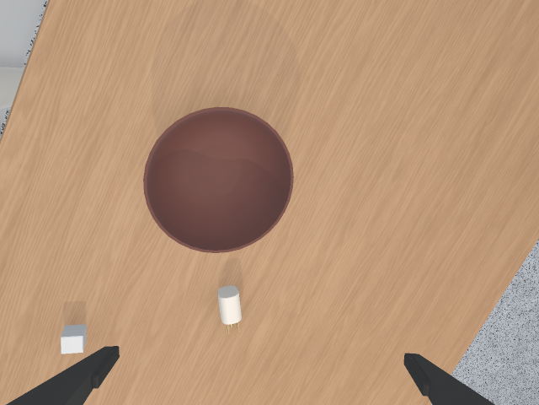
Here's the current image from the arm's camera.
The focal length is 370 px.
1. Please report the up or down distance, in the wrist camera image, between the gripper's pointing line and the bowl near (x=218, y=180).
Up: 27 mm.
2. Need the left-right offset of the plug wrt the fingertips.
Left: 44 mm.
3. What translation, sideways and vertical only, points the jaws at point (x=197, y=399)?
Left: 94 mm and down: 277 mm.
